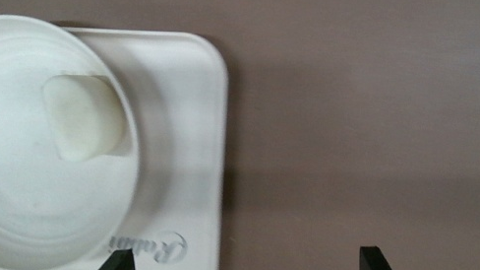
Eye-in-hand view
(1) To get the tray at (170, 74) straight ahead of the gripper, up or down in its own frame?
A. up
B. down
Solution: A.
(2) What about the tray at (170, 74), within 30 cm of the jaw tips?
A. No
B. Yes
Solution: B.
